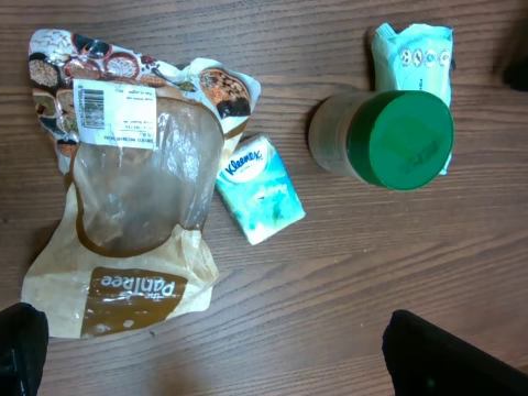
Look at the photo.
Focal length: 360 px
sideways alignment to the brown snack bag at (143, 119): Left: 4.3 cm
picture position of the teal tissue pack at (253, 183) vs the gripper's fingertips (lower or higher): Higher
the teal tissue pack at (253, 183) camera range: 27.5 cm
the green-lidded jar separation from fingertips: 18.7 cm
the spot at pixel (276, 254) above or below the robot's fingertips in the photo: Above
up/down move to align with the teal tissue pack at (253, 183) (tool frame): Down: 3.8 cm
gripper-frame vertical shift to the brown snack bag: Up: 1.9 cm
